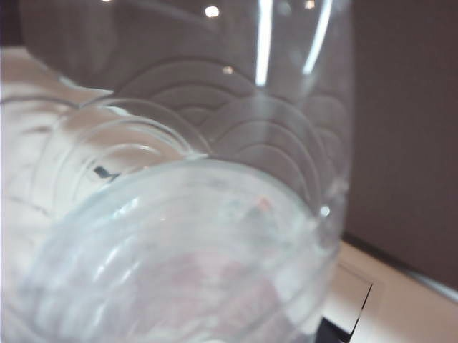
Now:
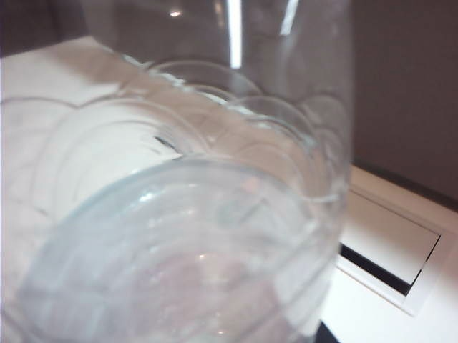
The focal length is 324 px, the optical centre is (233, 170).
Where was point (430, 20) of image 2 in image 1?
[371, 90]
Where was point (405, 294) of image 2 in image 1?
[347, 342]
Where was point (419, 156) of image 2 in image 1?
[354, 208]
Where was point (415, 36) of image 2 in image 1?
[357, 102]
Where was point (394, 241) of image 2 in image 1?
[333, 290]
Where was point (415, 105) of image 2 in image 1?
[353, 162]
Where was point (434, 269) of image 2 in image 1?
[370, 318]
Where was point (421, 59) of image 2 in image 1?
[361, 123]
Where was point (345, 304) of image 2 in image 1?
out of view
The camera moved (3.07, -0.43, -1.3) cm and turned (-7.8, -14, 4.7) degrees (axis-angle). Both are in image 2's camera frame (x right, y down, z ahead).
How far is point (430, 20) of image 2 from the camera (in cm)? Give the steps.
In image 1: (371, 90)
Lens distortion: small
Without the rotation = (371, 90) rotated by (7.8, 14, -4.7) degrees = (478, 7)
Parallax in x = 478 - 430 = 48 px
Pixels from centre = 478 - 233 = 245 px
Depth = (focal length * move right - pixels from centre * move ahead) / parallax = (324 * 3.07 - 245 * (-1.3)) / 48 = (994.68 - (-318.5)) / 48 = 1313.18 / 48 = 27.4 cm
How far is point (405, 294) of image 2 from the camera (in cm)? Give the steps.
In image 1: (347, 342)
Lens distortion: small
Without the rotation = (347, 342) rotated by (7.8, 14, -4.7) degrees = (449, 293)
Parallax in x = 449 - 405 = 44 px
Pixels from centre = 449 - 233 = 216 px
Depth = (focal length * move right - pixels from centre * move ahead) / parallax = (324 * 3.07 - 216 * (-1.3)) / 44 = (994.68 - (-280.8)) / 44 = 1275.48 / 44 = 29.0 cm
